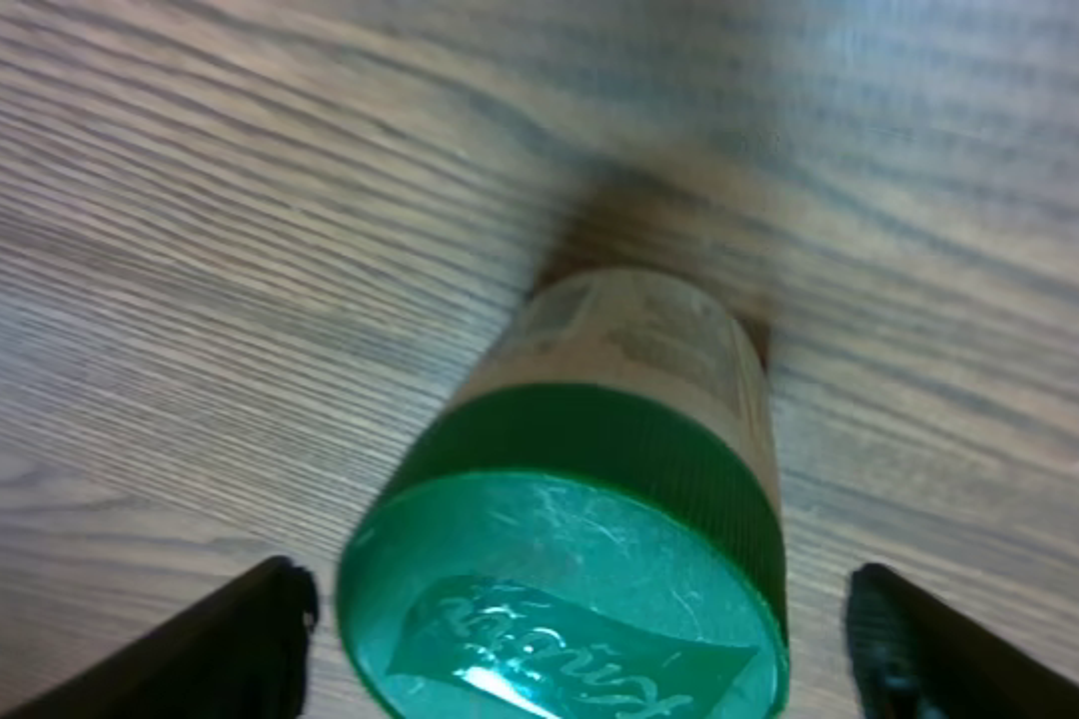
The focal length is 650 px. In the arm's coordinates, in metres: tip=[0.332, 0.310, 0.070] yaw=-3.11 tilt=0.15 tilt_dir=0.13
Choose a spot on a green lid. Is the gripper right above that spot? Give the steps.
Green lid: pixel (560, 588)
Where the gripper would land: (590, 594)
Error right in the picture ≈ -0.002 m
Error up in the picture ≈ 0.013 m
Picture right, in the arm's axes = (cos(yaw), sin(yaw)) = (cos(-3.11), sin(-3.11)) = (-1.000, -0.032)
Picture up, in the arm's axes = (-sin(yaw), cos(yaw)) = (0.032, -1.000)
Move = error right * picture right + error up * picture up = -0.002 * (-1.000, -0.032) + 0.013 * (0.032, -1.000) = (0.002, -0.013) m
Goal = tip + move = (0.332, 0.310) + (0.002, -0.013) = (0.334, 0.297) m
Distance to move = sqrt(0.002^2 + (-0.013)^2) = 0.013 m
Lined up (within 0.02 m)? 0.013 < 0.02, so yes
